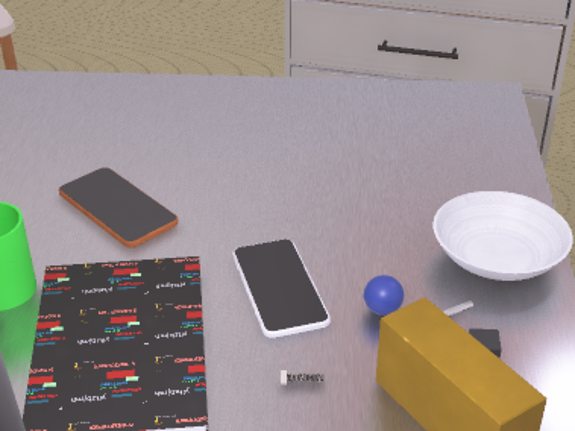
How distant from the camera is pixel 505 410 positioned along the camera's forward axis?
2.396ft

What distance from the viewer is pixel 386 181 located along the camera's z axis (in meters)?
1.129

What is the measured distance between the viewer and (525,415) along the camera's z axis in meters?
0.735

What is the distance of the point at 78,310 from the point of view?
0.922 meters

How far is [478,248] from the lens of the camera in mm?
1018

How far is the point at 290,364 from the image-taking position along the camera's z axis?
2.893 ft

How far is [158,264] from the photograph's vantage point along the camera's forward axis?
97.9 cm

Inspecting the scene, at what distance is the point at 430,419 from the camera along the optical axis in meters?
0.805
